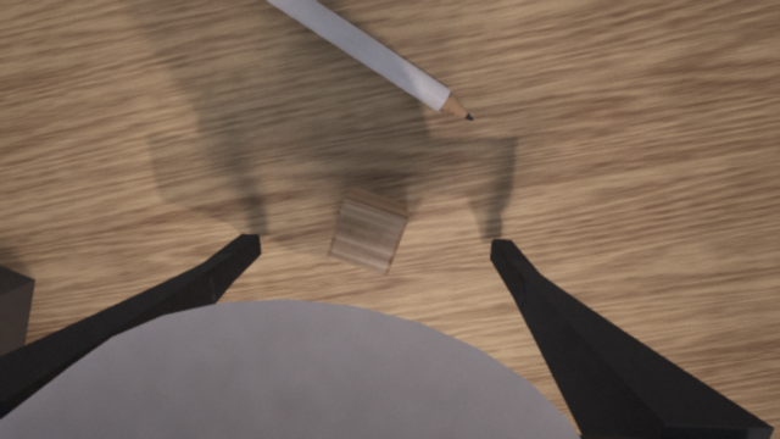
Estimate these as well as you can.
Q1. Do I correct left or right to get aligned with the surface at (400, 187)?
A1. right

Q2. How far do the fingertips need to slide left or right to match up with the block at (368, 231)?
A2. 0.1 cm left

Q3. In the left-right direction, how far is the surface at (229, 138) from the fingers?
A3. 5.8 cm left

